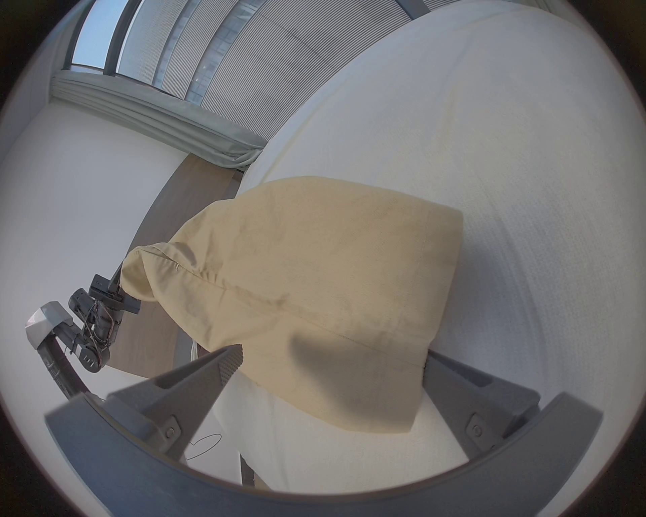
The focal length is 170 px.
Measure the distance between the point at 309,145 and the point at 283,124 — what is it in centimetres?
99.2

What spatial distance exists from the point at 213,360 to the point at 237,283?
0.095 meters

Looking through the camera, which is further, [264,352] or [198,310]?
[198,310]

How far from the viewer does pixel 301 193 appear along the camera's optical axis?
5.41 inches

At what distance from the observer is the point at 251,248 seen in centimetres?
16.1

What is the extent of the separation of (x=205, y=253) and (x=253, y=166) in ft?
3.482

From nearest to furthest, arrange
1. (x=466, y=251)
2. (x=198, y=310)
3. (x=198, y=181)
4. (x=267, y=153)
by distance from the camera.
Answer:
(x=466, y=251) < (x=198, y=310) < (x=267, y=153) < (x=198, y=181)

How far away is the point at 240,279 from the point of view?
151 mm

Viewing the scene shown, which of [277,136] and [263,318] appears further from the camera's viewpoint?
[277,136]

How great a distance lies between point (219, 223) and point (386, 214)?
17.7 cm

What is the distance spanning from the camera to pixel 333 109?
0.361 meters

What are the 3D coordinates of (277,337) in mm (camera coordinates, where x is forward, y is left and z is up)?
(123, 34, -59)

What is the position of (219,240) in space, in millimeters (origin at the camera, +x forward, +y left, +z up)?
(179, 115, 21)

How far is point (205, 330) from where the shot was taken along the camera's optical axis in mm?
147

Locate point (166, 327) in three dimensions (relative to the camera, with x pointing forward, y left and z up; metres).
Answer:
(0.658, 0.779, -0.342)

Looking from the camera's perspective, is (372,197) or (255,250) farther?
(255,250)

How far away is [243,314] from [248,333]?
0.018 meters

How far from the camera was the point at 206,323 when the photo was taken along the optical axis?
0.496ft

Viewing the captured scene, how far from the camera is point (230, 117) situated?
933 mm

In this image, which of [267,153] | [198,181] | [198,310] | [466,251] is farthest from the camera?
[198,181]

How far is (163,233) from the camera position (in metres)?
0.766

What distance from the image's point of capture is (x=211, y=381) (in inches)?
2.30

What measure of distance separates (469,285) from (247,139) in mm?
1395
